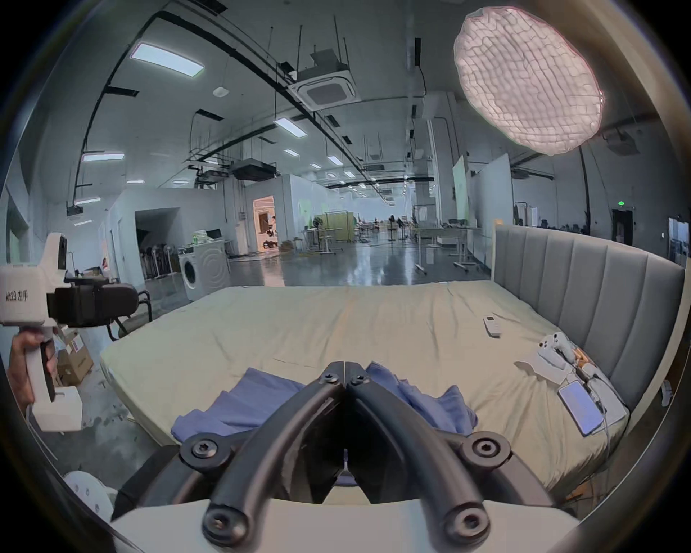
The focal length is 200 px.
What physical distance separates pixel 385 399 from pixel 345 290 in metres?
1.136

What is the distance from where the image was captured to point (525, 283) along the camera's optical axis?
0.706 m

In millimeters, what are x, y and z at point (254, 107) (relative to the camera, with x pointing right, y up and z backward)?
(-2807, 5211, -4465)

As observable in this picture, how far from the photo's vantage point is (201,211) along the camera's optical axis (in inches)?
248.13

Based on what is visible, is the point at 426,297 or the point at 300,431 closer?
the point at 300,431

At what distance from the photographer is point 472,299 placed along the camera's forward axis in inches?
34.36

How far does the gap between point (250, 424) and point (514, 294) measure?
1.191 m

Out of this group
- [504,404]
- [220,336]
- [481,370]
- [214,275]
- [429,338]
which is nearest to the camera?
[504,404]

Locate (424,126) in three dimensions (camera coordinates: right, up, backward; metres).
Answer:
(2.802, 5.320, -5.597)

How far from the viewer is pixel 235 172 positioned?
6.129 meters

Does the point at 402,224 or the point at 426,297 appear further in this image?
the point at 402,224

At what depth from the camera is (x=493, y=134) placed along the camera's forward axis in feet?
16.123

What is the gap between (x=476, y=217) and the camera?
346.8 centimetres

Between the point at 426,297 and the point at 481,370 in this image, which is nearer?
the point at 481,370

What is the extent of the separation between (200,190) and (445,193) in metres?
8.648

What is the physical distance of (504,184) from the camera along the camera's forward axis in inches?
81.20

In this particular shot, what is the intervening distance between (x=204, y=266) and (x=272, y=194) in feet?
18.269

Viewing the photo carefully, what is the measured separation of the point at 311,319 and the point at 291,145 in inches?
325.69

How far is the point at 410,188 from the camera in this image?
6931mm

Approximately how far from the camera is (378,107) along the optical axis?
542.4 centimetres

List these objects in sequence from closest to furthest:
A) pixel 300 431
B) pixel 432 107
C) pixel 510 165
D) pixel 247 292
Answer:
pixel 300 431 < pixel 247 292 < pixel 510 165 < pixel 432 107

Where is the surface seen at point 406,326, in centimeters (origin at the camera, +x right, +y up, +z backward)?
(22.6, -18.6, -72.6)

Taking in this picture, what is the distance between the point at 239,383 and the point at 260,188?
8260 millimetres
